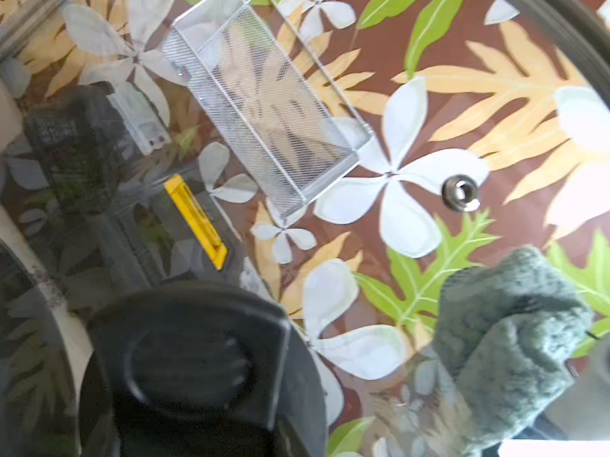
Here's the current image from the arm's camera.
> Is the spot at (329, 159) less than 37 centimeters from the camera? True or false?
false
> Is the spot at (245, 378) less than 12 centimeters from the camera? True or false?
true
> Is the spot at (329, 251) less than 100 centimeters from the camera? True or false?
true
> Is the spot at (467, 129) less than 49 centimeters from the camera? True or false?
false
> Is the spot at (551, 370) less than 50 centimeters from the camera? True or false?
true
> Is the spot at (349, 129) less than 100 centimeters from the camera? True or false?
true
